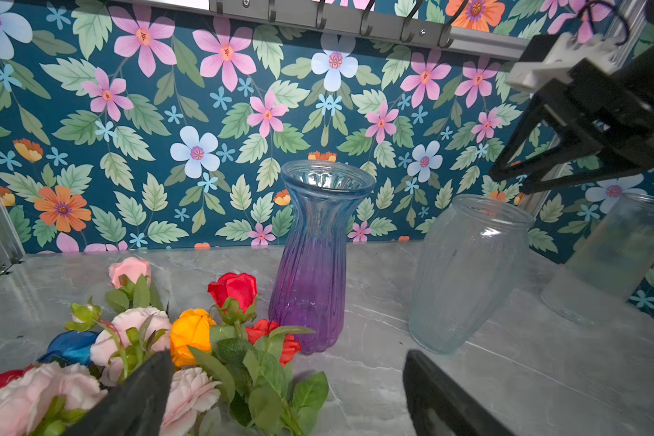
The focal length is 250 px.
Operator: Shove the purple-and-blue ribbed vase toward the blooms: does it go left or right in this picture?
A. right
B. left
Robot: B
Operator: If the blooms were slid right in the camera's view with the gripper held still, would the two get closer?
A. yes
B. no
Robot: A
